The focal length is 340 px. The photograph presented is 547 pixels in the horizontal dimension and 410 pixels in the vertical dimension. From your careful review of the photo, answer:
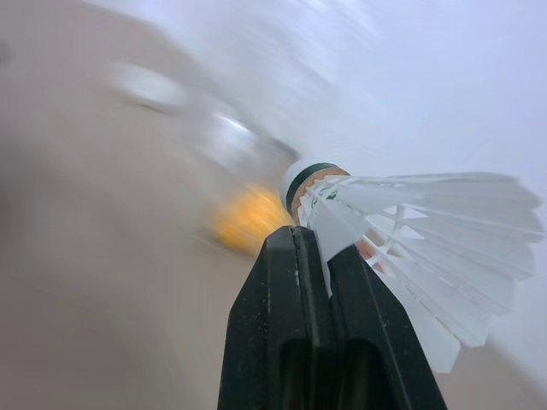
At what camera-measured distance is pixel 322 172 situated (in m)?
0.118

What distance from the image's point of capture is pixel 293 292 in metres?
0.063

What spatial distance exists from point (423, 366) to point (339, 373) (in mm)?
14

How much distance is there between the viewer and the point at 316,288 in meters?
0.065

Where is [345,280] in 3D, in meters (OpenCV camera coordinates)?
(0.014, 0.015, 0.066)

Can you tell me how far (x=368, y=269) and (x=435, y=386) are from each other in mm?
23

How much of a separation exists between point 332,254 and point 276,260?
13 millimetres

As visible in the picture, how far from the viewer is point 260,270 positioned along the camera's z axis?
70 millimetres

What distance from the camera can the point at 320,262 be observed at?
0.234ft

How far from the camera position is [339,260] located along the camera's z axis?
0.233 feet

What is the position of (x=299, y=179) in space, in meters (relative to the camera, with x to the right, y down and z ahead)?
(0.009, -0.009, 0.121)

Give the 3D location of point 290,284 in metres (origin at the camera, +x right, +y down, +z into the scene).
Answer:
(0.003, 0.015, 0.064)

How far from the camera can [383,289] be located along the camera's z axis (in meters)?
0.066

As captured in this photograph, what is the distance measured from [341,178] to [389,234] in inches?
0.95

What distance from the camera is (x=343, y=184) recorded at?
0.350ft

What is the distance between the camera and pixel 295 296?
6.2 cm
